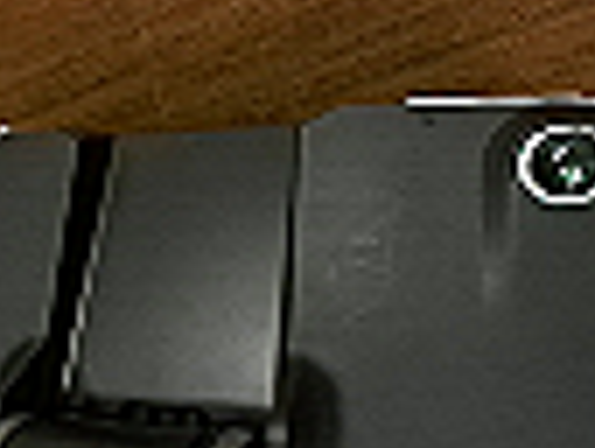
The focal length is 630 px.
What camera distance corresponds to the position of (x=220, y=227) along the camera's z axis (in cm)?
51.1

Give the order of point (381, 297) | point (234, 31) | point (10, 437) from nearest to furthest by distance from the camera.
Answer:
point (10, 437), point (381, 297), point (234, 31)

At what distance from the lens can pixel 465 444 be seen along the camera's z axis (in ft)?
1.30

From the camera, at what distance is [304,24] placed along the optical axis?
2.330 feet

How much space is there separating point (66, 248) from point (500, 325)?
1.076 ft

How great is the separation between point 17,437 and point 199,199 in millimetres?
236

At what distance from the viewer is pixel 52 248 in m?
0.49

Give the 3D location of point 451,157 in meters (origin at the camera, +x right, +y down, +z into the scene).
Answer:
(0.104, -0.045, 0.448)

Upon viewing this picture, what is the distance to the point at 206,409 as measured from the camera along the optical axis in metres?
0.45

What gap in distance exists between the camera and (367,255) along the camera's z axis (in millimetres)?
439

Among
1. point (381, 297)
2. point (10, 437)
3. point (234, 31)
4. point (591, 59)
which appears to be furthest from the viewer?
point (234, 31)

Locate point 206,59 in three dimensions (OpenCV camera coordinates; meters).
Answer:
(-0.101, -0.181, 0.696)

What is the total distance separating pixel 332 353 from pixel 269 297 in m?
0.08

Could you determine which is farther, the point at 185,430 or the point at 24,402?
the point at 24,402

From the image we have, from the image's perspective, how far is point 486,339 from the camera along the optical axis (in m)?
0.41

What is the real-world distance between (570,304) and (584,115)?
0.12m

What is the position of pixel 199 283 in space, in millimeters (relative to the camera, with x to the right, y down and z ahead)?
(-78, 47, 494)

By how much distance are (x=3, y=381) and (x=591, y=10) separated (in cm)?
61.4

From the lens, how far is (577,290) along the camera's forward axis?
0.41 meters

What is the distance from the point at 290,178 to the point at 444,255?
0.15m

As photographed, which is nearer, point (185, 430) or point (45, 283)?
point (185, 430)

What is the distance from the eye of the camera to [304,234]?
0.45 meters

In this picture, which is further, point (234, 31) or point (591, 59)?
point (234, 31)
